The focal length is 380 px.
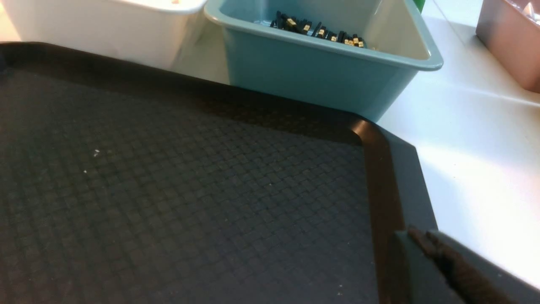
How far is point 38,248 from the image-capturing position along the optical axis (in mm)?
238

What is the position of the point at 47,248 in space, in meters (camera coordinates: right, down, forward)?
(-0.143, 0.055, 0.239)

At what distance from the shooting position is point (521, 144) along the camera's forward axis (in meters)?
0.45

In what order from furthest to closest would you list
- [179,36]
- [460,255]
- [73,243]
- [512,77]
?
[512,77], [179,36], [73,243], [460,255]

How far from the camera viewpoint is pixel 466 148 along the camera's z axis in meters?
0.42

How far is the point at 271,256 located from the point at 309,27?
407 millimetres

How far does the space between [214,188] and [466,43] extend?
0.60 m

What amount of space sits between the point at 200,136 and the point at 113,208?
0.11 m

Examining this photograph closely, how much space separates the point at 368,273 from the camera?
0.27 metres

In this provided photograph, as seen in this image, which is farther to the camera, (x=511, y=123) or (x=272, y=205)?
(x=511, y=123)

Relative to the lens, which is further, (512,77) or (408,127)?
(512,77)

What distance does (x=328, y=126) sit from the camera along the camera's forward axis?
0.40 metres

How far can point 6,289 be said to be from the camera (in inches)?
8.45

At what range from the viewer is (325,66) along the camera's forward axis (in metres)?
0.38

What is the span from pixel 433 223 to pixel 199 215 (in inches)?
6.87

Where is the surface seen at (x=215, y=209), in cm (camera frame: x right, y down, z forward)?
(-4.7, 3.8, 28.7)

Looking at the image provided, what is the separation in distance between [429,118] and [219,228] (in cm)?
30.4

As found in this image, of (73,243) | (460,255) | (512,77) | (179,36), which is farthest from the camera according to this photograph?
(512,77)

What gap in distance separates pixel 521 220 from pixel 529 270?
5.9cm

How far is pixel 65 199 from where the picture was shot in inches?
10.61

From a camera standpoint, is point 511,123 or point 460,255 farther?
point 511,123

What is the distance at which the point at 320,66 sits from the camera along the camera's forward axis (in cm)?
37.6

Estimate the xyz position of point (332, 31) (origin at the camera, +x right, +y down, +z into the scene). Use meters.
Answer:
(0.084, -0.198, 0.597)
